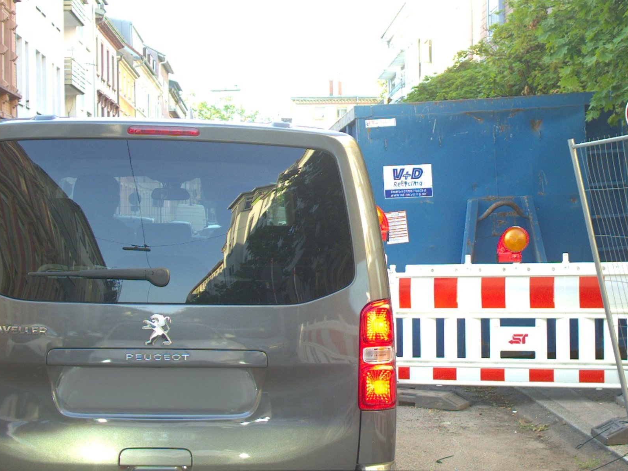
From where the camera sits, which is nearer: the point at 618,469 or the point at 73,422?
the point at 73,422

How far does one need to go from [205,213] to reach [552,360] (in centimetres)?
894

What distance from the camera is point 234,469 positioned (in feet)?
15.7

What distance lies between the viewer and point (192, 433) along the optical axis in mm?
4799

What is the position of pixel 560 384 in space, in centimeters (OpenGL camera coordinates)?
(195, -117, -1061)

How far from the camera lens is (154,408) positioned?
4797mm

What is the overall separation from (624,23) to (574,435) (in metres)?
3.77

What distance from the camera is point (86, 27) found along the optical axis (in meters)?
54.4

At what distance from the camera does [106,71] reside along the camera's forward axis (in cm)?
6023

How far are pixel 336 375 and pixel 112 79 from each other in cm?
5916

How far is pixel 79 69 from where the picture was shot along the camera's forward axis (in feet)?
178

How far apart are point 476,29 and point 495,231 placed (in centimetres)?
5002

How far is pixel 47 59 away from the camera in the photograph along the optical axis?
44.2m

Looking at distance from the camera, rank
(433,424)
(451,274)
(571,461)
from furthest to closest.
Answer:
(451,274) → (433,424) → (571,461)

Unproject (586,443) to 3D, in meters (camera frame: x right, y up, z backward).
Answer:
(1.99, -1.51, -9.83)

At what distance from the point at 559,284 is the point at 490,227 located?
1789 millimetres

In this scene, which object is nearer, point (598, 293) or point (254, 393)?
point (254, 393)

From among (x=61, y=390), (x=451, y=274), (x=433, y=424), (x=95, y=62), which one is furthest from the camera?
(x=95, y=62)

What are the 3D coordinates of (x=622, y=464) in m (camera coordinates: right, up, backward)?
(1.90, -1.40, -8.27)

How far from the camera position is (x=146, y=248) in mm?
4844

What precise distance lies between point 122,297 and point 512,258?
26.5ft

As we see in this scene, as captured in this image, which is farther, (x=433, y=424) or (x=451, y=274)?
(x=451, y=274)

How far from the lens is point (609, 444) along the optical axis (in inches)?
342
